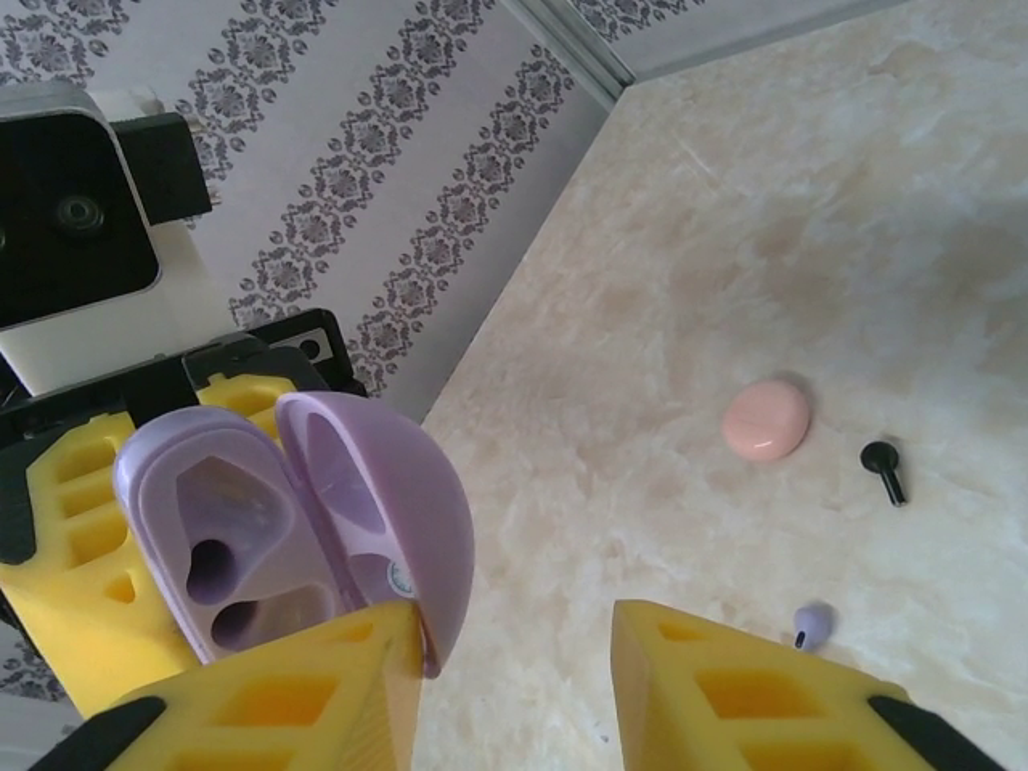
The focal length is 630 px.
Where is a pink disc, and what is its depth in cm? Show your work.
Position in the image: (765, 421)
Edges: (736, 452), (797, 390)
Apparent size = √((797 - 736)² + (452 - 390)²) = 87 px
Real size ≈ 4.7 cm
Distance from the camera = focal length × real size / apparent size = 630 × 4.7 / 87 = 34.0 cm
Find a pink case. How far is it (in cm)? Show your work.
Position in the image: (265, 542)
Edges: (127, 517), (472, 539)
Apparent size = √((472 - 127)² + (539 - 517)²) = 346 px
Real size ≈ 4.6 cm
Distance from the camera = focal length × real size / apparent size = 630 × 4.6 / 346 = 8.4 cm
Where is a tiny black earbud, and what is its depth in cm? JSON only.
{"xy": [879, 456], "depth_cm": 29.8}
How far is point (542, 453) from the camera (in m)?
0.525
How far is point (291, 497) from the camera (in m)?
0.092
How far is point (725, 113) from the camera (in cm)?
55.8
